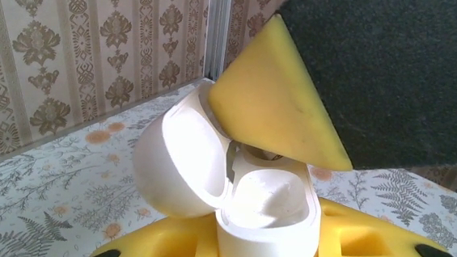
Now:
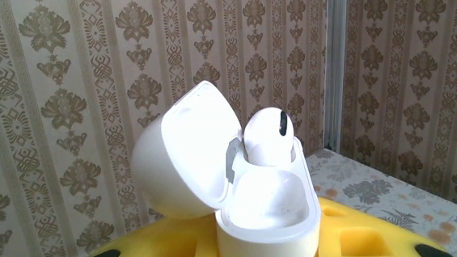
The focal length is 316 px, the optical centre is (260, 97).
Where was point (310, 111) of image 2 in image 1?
[189, 30]
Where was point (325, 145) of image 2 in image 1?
[205, 75]
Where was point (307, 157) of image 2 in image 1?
[183, 87]
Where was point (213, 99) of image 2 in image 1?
moved
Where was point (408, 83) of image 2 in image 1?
hidden
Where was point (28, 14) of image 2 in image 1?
out of view
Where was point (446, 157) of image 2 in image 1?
hidden
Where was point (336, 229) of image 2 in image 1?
on the gripper
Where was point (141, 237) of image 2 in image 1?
on the gripper
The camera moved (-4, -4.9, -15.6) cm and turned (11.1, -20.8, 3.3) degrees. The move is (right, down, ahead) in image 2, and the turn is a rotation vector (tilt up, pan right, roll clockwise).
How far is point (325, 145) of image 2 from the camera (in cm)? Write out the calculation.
Match in image 1: (205, 75)
Lens distortion: small
Without the rotation = (205, 75) rotated by (-11.1, 20.8, -3.3) degrees = (322, 137)
Shift in y = 137 − 145 = -8 px, too small to triangulate
Estimated depth ≈ 104.6 cm
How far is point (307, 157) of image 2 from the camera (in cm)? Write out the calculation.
Match in image 1: (183, 87)
Lens distortion: small
Without the rotation = (183, 87) rotated by (-11.1, 20.8, -3.3) degrees = (301, 150)
Shift in y = 150 − 157 = -7 px, too small to triangulate
Estimated depth ≈ 97.7 cm
